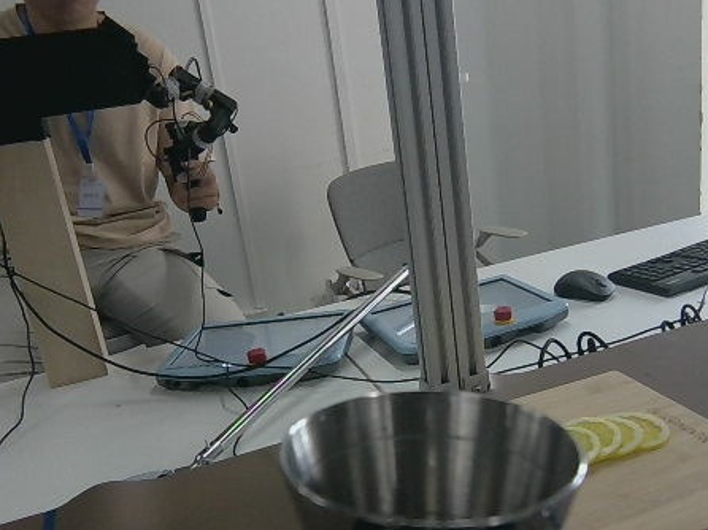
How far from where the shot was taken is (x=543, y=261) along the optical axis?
1526mm

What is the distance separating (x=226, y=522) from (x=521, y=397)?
0.298 m

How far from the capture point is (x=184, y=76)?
4.126 feet

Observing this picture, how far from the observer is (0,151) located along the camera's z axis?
1137mm

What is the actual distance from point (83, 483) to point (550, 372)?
57.8 centimetres

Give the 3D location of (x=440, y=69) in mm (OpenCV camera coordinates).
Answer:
(77, -173, 662)

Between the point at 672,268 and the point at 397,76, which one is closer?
the point at 397,76

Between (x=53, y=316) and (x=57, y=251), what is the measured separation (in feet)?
0.350

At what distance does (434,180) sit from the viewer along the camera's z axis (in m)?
0.681

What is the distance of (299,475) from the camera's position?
231mm

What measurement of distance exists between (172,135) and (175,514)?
2.752 ft

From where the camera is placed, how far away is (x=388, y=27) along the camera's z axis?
0.646 m

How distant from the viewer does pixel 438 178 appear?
0.682m

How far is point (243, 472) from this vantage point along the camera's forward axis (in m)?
0.669

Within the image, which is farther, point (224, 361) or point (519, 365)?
point (224, 361)

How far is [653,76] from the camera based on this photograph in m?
2.467

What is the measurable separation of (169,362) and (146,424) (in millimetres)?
156

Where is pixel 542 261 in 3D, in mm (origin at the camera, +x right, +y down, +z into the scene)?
(391, -8, 1528)

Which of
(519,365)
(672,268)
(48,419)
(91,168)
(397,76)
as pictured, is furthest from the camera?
(91,168)

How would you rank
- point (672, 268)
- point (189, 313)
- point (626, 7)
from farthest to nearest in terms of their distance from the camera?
1. point (626, 7)
2. point (189, 313)
3. point (672, 268)

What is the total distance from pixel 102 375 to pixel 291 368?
36.8 centimetres

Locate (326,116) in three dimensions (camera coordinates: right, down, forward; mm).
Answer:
(-98, -527, 2668)
